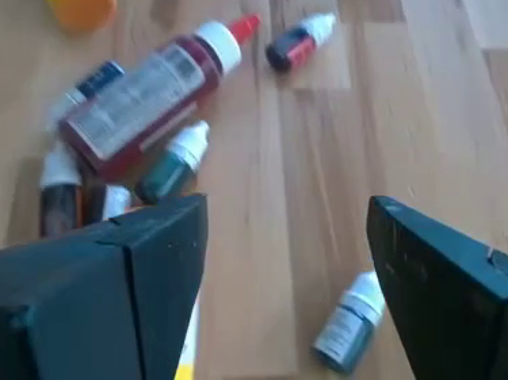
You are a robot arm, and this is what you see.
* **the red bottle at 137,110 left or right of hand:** left
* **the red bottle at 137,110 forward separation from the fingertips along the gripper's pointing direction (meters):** 0.10
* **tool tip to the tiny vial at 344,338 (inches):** 4
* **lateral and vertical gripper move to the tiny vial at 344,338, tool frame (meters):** right by 0.03 / down by 0.08
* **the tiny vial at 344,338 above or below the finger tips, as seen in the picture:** below
